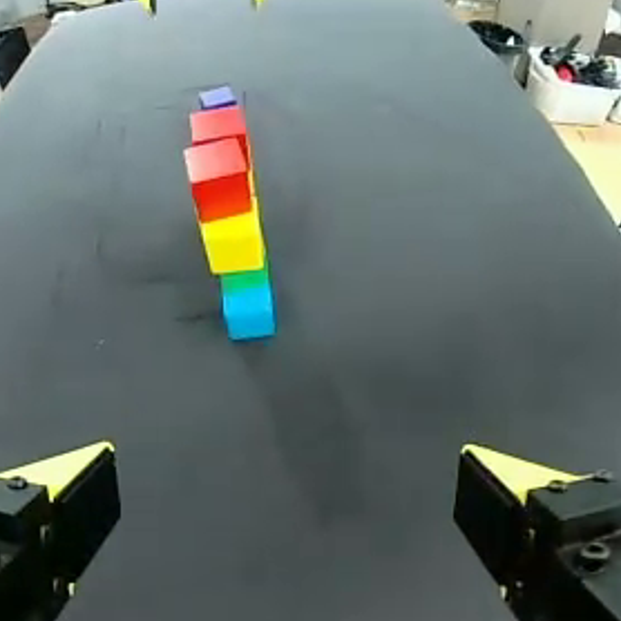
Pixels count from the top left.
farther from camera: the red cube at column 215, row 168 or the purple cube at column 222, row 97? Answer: the purple cube
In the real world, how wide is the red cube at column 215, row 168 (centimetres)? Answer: 2.9 centimetres
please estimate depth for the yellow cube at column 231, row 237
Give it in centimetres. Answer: 24.8 centimetres
